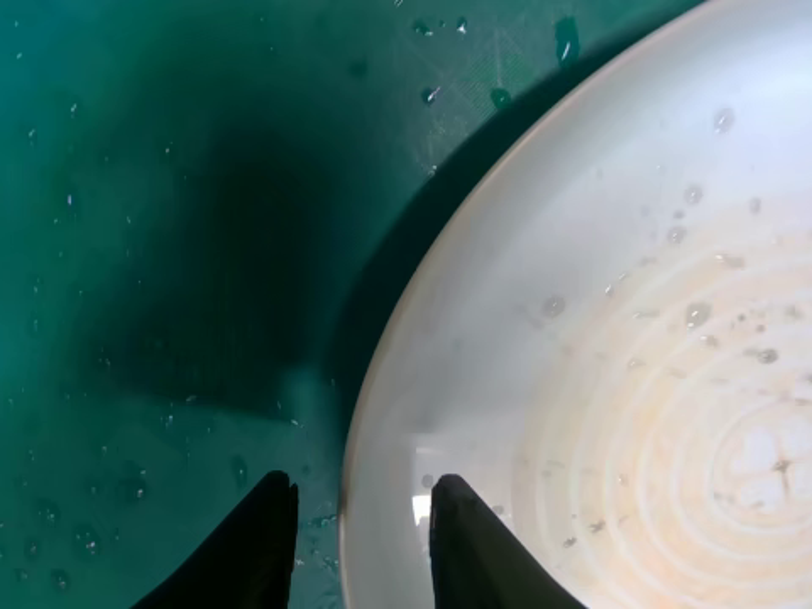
A puck slides from the tray at (26, 254) horizontally toward the right border of the image. Will it go over the image's central vertical line? yes
Does dragging the plate at (667, 340) rightward take it away from the middle of the image? yes
